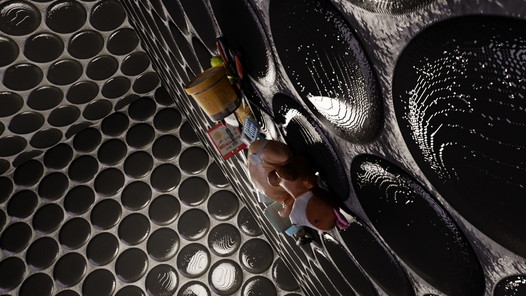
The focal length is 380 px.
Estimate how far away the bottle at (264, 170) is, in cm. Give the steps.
Edge pixels: (288, 148), (288, 205)
Physical span parallel to the image plane ≈ 16.5 cm
Span in the image = 205 - 148 = 57 px
Distance = focal length * physical span / span in the image = 380 * 16.5 / 57 = 110.0 cm
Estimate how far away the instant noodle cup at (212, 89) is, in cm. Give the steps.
Edge pixels: (201, 73), (227, 116)
Physical span parallel to the image plane ≈ 13.4 cm
Span in the image = sqrt((227 - 201)^2 + (116 - 73)^2) = 50 px
Distance = focal length * physical span / span in the image = 380 * 13.4 / 50 = 101.8 cm
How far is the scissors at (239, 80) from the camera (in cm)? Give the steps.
Edge pixels: (219, 37), (243, 123)
Physical span parallel to the image plane ≈ 22.3 cm
Span in the image = sqrt((243 - 219)^2 + (123 - 37)^2) = 89 px
Distance = focal length * physical span / span in the image = 380 * 22.3 / 89 = 95.2 cm
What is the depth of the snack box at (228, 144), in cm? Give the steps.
Edge pixels: (217, 123), (236, 153)
Physical span parallel to the image plane ≈ 13.2 cm
Span in the image = sqrt((236 - 217)^2 + (153 - 123)^2) = 36 px
Distance = focal length * physical span / span in the image = 380 * 13.2 / 36 = 139.3 cm
